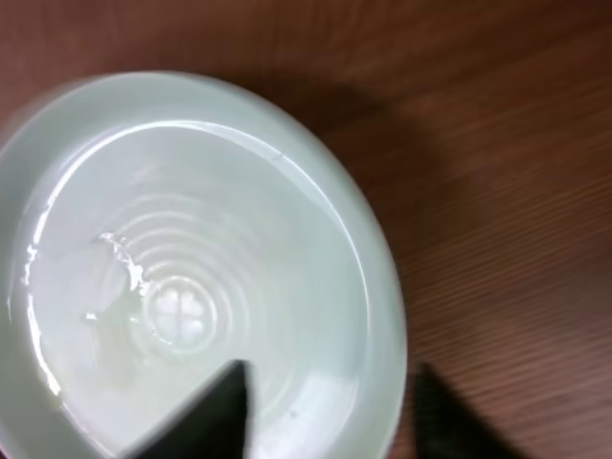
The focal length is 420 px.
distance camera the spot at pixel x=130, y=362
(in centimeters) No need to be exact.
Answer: 19cm
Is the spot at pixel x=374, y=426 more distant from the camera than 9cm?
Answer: yes
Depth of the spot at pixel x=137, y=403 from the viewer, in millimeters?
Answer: 188mm
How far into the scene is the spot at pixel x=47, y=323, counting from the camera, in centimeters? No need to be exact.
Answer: 19cm
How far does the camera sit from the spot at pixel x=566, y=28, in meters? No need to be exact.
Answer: 0.15m
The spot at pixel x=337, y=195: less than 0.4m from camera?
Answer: yes
